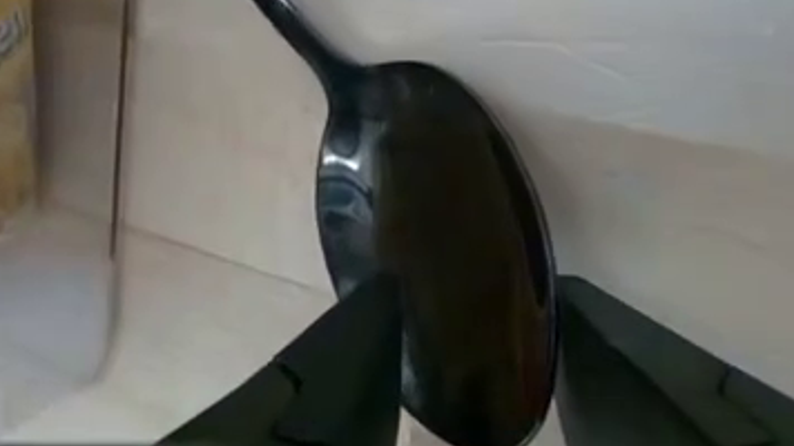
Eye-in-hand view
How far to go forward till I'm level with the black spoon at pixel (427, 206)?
Approx. 0.4 inches.
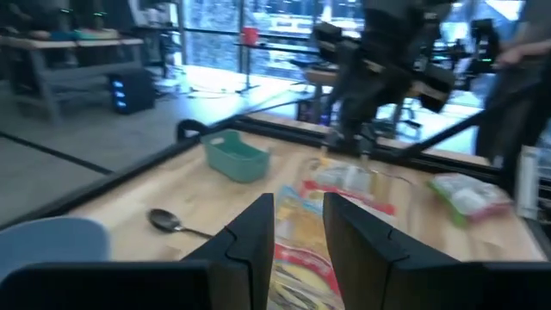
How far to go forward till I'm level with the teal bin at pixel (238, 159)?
Approx. 16.4 inches.
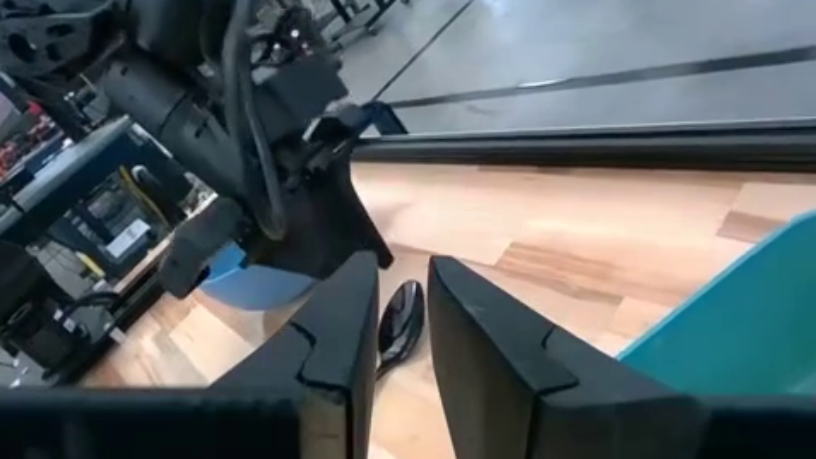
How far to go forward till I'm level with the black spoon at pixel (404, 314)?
Approx. 8.0 inches.
